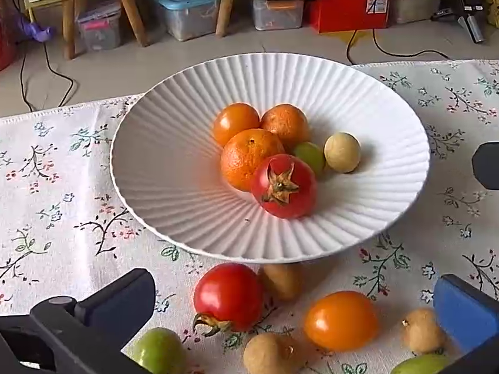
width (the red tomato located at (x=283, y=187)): 3.7 centimeters
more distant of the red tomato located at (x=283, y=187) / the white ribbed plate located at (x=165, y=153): the white ribbed plate
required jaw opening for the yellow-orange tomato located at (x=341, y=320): 3.7 centimeters
